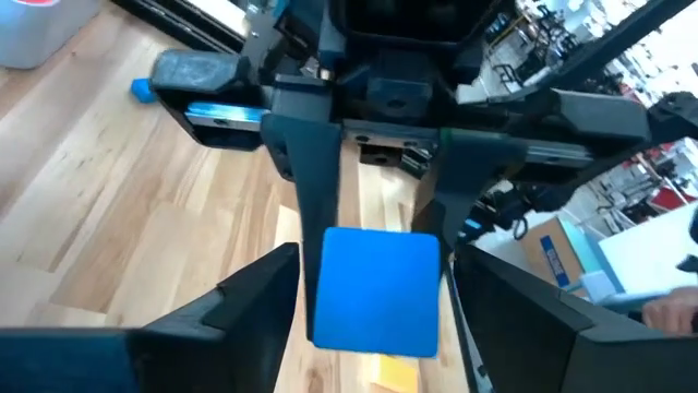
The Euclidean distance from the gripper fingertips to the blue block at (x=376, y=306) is 2cm.
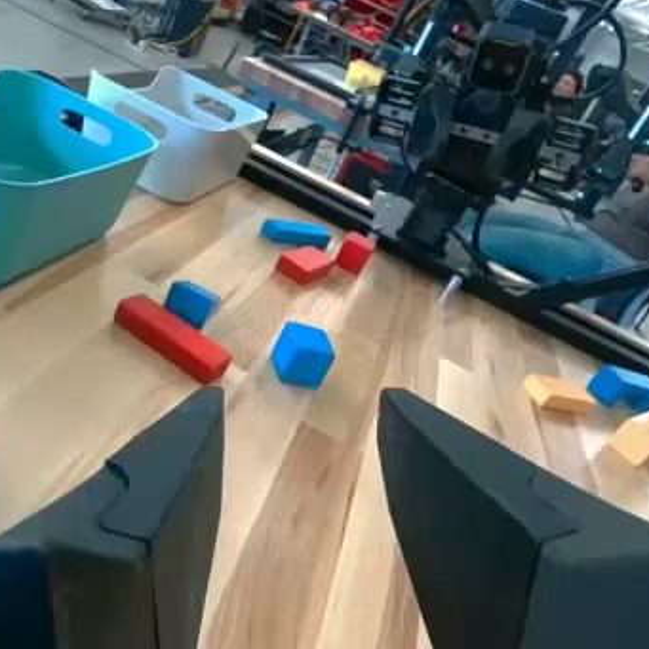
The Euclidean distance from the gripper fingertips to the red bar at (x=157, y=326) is 28cm.
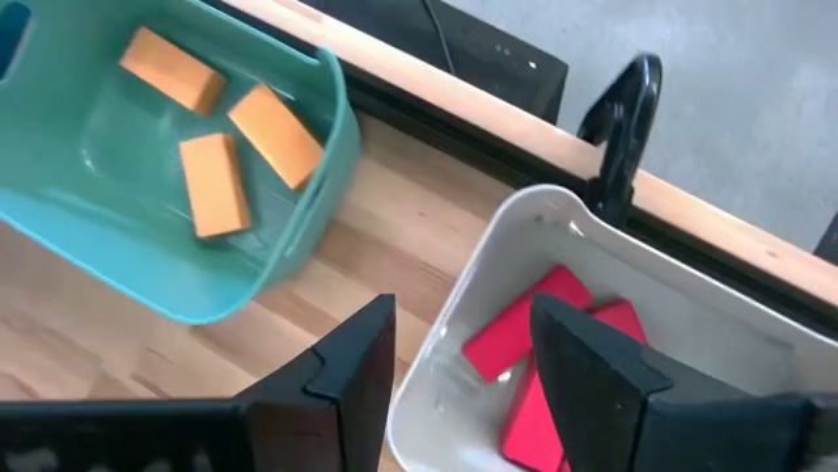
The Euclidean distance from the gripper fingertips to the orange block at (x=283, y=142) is 18cm.
